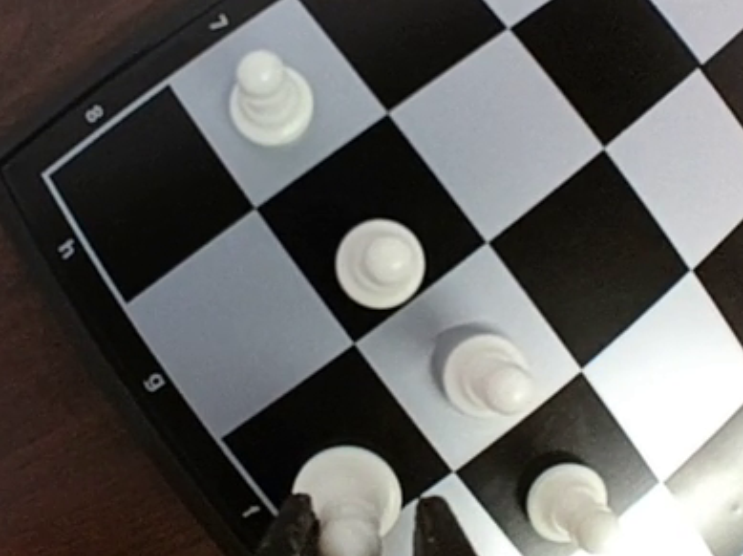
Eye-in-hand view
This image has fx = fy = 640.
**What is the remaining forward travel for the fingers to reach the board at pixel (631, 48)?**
68 mm

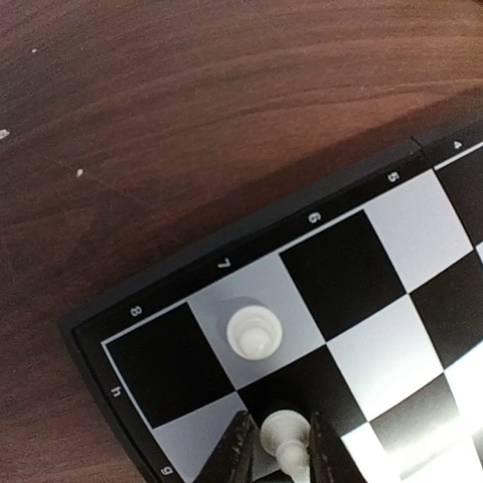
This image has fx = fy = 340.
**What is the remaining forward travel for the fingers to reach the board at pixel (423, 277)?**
31 mm

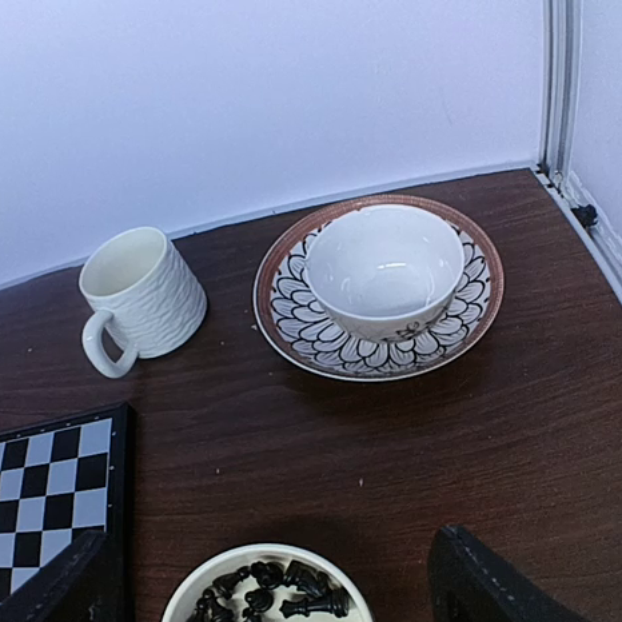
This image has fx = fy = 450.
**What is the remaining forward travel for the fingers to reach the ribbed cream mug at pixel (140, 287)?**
280 mm

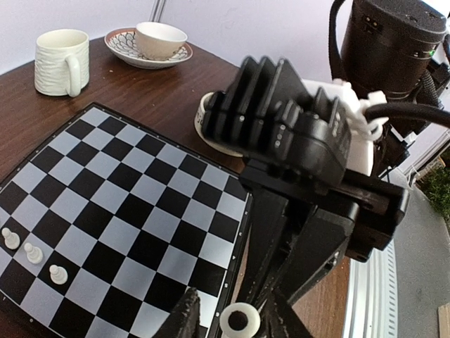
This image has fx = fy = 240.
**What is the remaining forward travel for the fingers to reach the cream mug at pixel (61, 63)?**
242 mm

